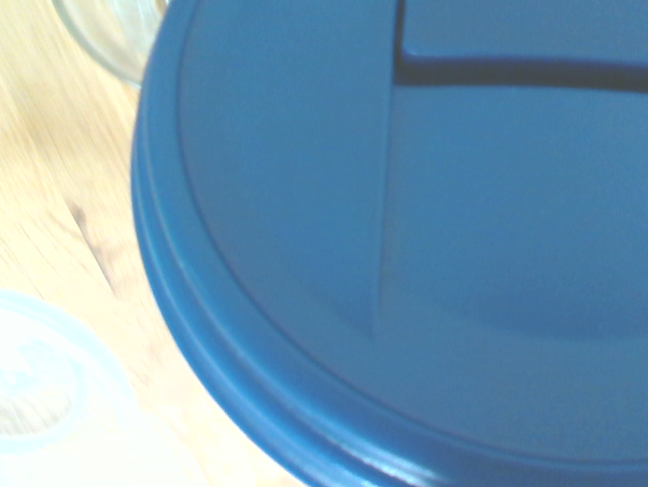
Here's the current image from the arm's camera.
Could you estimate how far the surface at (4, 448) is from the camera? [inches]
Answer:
The camera is 15.6 inches from the surface at (4, 448).
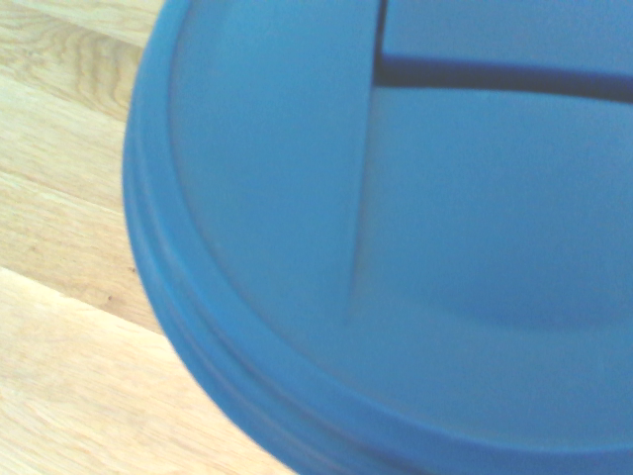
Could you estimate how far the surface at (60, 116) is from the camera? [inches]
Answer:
The camera is 13.5 inches from the surface at (60, 116).
